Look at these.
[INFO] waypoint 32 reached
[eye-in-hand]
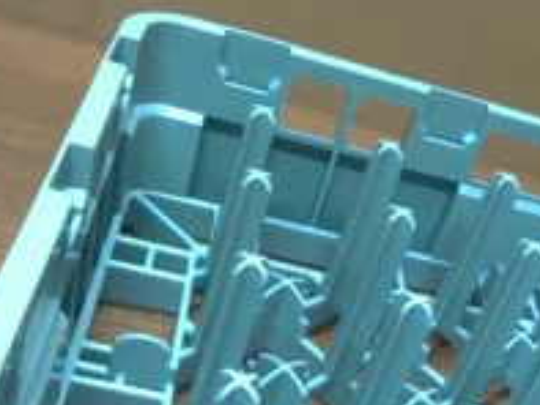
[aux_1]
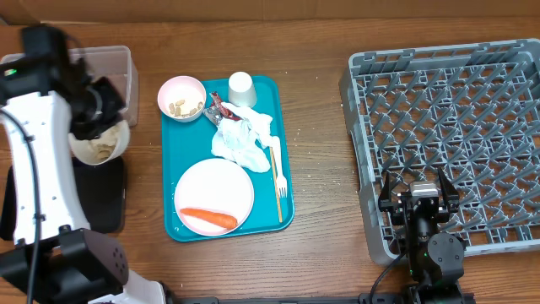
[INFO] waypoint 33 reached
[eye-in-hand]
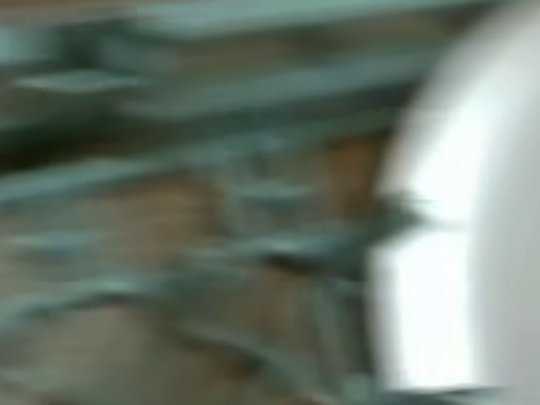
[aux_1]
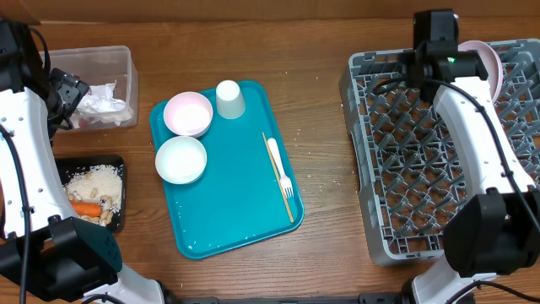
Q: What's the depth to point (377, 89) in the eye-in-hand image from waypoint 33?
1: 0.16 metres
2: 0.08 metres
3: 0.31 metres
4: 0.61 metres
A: 3
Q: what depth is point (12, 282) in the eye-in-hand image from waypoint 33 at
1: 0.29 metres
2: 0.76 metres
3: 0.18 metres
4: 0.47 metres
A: 1
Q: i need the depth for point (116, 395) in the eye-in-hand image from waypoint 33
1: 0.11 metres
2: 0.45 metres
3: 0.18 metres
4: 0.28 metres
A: 4
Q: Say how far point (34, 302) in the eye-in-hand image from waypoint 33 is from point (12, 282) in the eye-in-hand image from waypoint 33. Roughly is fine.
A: 0.01 metres
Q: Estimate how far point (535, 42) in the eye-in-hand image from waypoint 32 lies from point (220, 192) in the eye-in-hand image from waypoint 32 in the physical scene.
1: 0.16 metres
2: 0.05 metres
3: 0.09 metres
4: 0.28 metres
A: 4
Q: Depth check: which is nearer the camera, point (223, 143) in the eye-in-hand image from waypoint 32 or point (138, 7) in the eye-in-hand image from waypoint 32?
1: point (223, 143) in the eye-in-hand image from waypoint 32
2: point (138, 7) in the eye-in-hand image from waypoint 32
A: 1
